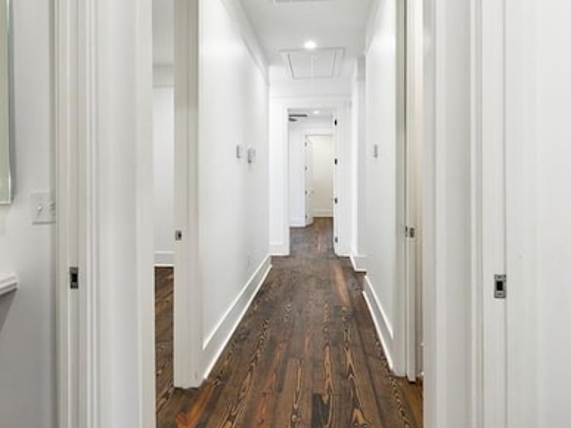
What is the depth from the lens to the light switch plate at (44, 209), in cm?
143.6
